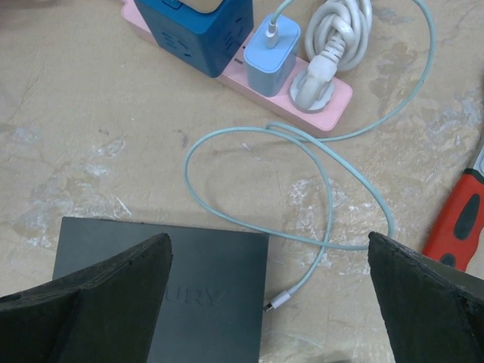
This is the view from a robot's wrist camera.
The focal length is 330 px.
**Question:** The pink adapter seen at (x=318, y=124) remains still. In the picture, must the blue block seen at (x=268, y=62) travel down or up to get to it?
A) up
B) down
**Answer:** B

**Question:** Which horizontal way, in image terms, does the pink adapter need to be moved to align with the gripper?
A) right
B) left
**Answer:** B

